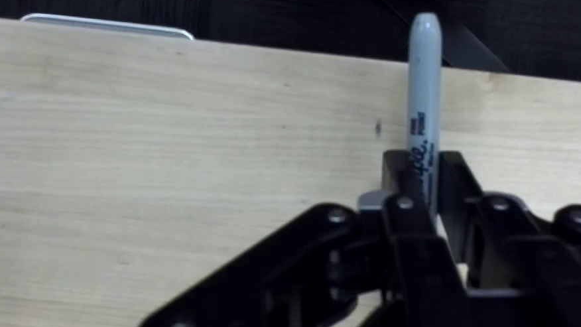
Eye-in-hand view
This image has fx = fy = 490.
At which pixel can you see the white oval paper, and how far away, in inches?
This photo doesn't show any white oval paper.
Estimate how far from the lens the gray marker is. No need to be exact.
6 inches
